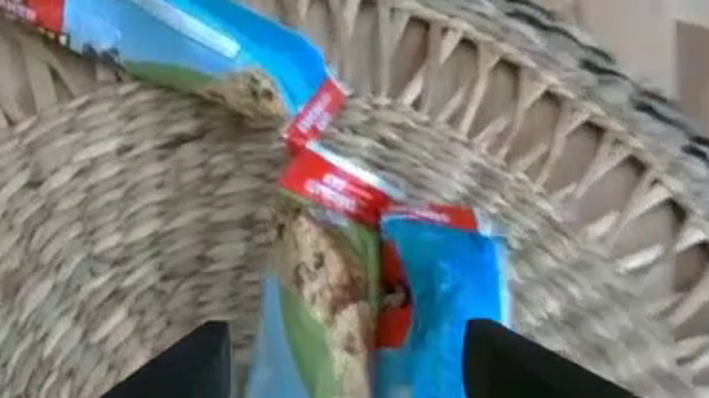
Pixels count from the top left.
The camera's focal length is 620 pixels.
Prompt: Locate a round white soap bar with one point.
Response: The camera can't see the round white soap bar from here.

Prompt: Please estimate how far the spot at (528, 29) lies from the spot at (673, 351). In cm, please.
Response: around 11.6 centimeters

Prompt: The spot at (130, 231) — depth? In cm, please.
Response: around 16.8 centimeters

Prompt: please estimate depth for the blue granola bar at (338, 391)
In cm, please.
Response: around 14.3 centimeters

